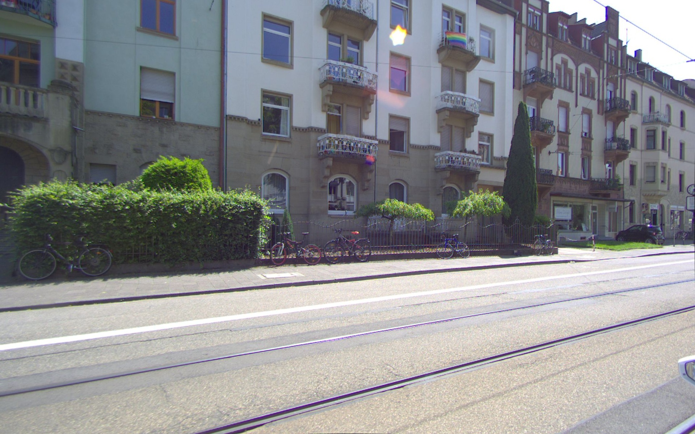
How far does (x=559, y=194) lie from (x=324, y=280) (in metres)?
26.9

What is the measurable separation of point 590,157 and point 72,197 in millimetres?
36216

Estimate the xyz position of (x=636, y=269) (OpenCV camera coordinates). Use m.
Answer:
(9.14, 1.54, 11.37)

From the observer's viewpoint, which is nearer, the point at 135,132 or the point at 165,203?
the point at 165,203

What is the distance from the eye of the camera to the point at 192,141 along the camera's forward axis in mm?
15298

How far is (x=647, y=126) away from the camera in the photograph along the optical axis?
35.3 meters

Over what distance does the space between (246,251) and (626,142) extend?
36.4 meters

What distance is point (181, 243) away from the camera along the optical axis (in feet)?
31.9

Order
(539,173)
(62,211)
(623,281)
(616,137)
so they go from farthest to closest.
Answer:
(616,137) → (539,173) → (623,281) → (62,211)

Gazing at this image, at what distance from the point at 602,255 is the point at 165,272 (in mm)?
17517

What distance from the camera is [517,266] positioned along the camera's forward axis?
38.7 ft

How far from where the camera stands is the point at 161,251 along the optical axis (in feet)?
31.0

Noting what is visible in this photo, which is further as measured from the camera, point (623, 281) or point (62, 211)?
point (623, 281)

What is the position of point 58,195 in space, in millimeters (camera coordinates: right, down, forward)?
(-6854, -550, 8388)

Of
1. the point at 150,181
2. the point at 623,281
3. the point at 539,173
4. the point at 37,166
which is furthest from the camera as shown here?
the point at 539,173

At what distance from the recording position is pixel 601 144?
32.1 meters

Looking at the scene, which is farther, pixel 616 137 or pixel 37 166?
pixel 616 137

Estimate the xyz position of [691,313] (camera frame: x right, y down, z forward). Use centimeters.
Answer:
(559, 148, 584)

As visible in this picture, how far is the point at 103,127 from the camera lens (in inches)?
541

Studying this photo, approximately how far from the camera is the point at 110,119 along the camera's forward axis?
45.3 ft

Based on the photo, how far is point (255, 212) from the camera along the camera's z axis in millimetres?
10704

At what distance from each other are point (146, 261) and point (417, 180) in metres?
15.9

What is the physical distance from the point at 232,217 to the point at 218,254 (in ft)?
3.63
